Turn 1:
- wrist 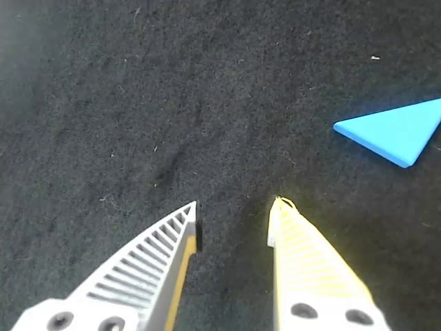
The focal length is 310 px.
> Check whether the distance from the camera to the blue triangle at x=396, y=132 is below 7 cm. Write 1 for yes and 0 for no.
0
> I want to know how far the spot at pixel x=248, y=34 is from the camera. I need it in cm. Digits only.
16.0
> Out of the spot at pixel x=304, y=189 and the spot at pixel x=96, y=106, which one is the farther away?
spot at pixel x=96, y=106
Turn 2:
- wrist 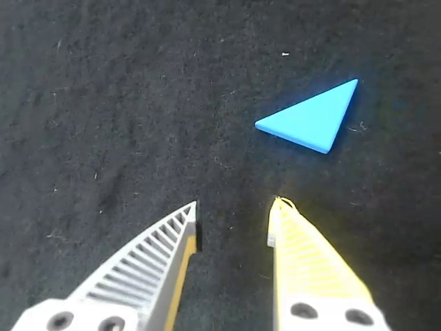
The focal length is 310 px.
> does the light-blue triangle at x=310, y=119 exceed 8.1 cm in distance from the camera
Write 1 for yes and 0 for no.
1
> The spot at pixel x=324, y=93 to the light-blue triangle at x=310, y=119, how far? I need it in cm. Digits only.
1.4
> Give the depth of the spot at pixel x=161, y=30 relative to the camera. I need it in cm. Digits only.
16.8
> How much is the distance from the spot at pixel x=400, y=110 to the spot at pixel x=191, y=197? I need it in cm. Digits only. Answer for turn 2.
9.9
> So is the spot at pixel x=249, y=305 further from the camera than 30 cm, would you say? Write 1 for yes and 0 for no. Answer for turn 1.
0
